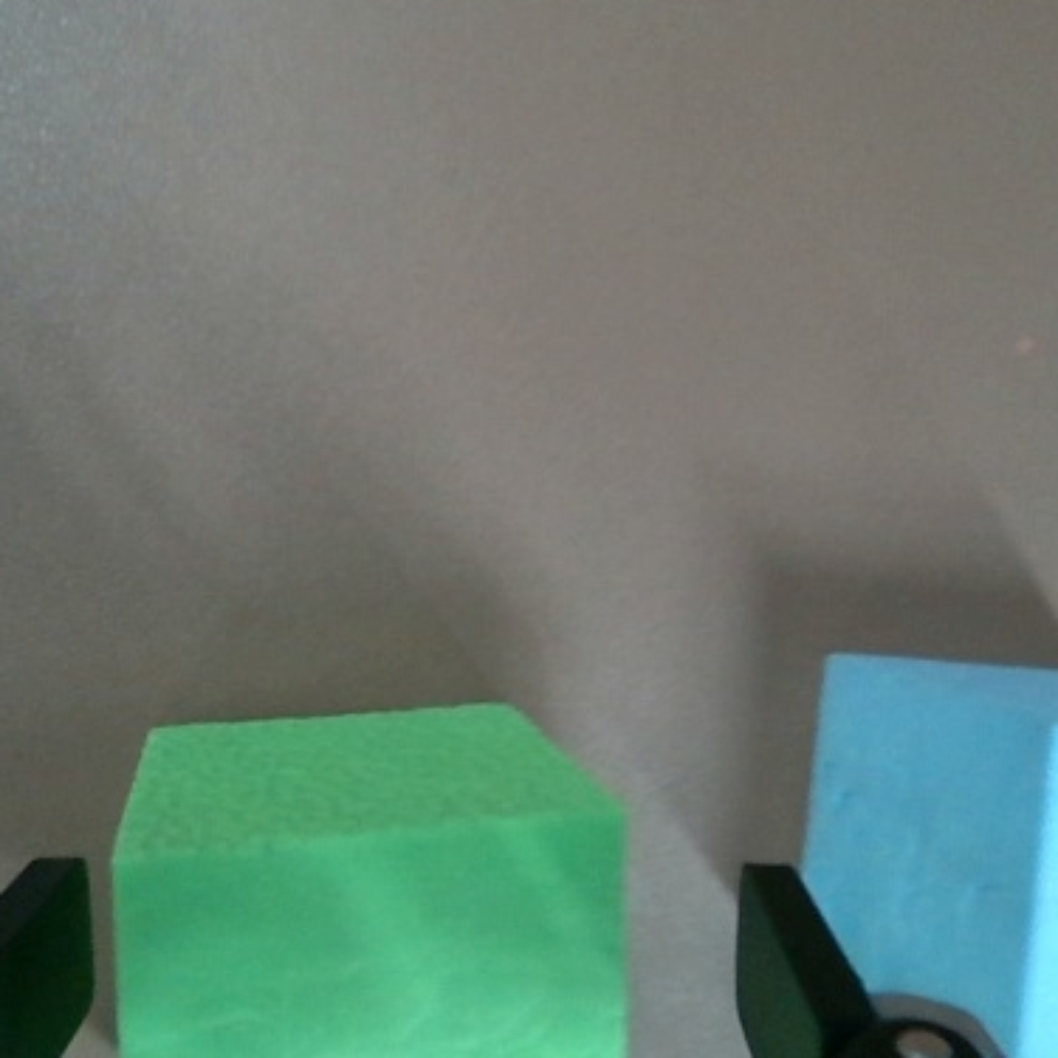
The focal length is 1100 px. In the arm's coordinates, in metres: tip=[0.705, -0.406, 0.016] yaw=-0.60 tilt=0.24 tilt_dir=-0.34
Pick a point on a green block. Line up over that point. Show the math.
Green block: at (371, 907)
Going straight down, the gripper lands at: (414, 924)
Error right in the picture ~ -0.011 m
Error up in the picture ~ 0.020 m
Picture right, in the arm's axes = (cos(yaw), sin(yaw)) = (cos(-0.60), sin(-0.60)) = (0.825, -0.565)
Picture up, in the arm's axes = (-sin(yaw), cos(yaw)) = (0.565, 0.825)
Move = error right * picture right + error up * picture up = -0.011 * (0.825, -0.565) + 0.020 * (0.565, 0.825) = (0.002, 0.023) m
New position = tip + move = (0.705, -0.406) + (0.002, 0.023) = (0.707, -0.383) m
Distance to move = sqrt(0.002**2 + 0.023**2) = 0.023 m
Lined up before the move (within 0.02 m)? 0.023 >= 0.02, so no
